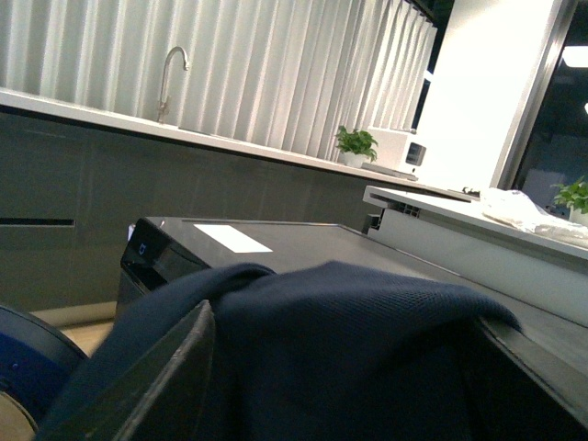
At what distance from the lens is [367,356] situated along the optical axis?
0.272 ft

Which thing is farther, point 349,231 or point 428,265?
point 349,231

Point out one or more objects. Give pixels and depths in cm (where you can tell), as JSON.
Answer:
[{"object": "potted plant", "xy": [354, 143]}, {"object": "tap", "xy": [164, 71], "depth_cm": 197.7}, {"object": "pale counter", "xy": [459, 207]}]

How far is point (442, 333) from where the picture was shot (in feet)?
0.271

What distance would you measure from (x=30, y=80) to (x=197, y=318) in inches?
81.45

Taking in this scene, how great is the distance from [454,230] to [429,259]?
0.269ft

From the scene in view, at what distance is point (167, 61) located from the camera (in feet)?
6.421

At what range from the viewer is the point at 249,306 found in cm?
9.5

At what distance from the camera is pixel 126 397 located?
0.064m

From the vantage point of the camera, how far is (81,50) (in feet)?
5.656

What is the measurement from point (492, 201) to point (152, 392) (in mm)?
860

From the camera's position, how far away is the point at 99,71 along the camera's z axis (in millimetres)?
1815

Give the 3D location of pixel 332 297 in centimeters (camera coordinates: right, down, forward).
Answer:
(0.9, 1.7, 8.6)

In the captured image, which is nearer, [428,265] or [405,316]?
[405,316]

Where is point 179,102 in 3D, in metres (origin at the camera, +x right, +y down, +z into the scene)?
(-0.667, -0.711, 2.116)

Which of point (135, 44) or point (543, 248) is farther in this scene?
point (135, 44)

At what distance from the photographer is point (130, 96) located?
193.4 centimetres

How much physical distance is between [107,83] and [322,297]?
2.114 metres
